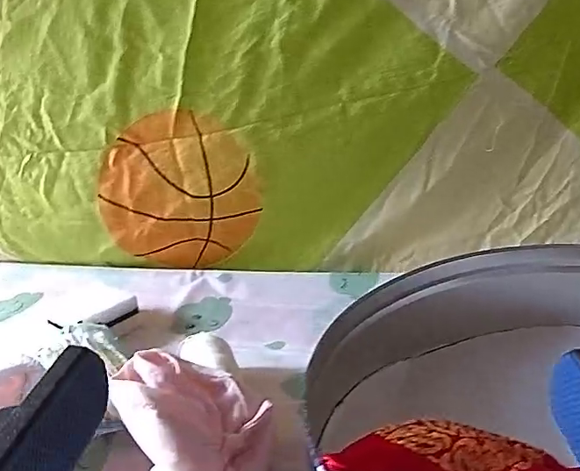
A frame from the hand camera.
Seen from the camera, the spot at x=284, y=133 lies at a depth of 41 cm.
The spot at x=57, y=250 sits 50 cm from the camera.
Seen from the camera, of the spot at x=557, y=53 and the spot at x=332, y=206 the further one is the spot at x=332, y=206.
